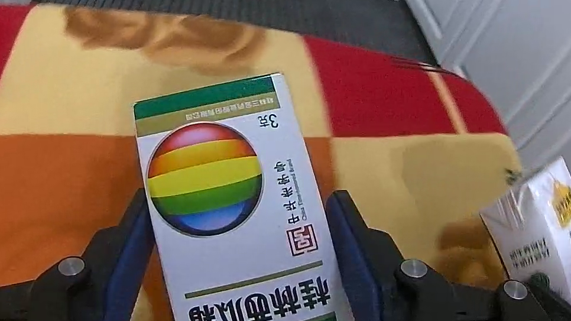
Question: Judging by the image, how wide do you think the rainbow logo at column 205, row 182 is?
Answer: Somewhere near 0.034 m.

